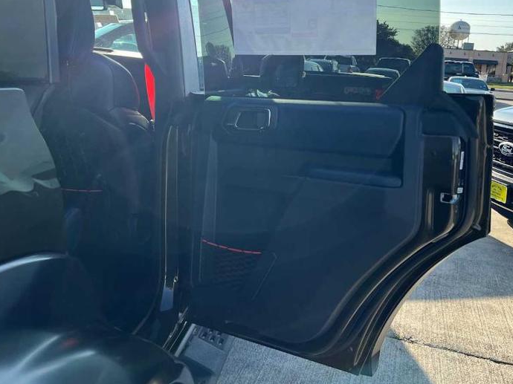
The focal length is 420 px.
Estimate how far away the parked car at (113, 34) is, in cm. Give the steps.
Edge pixels: (95, 36), (135, 36)
Actual span ~ 28.4 cm
Apparent span = 135 - 95 = 40 px
Distance from the camera = focal length * actual span / apparent span = 420 * 28.4 / 40 = 298.2 cm
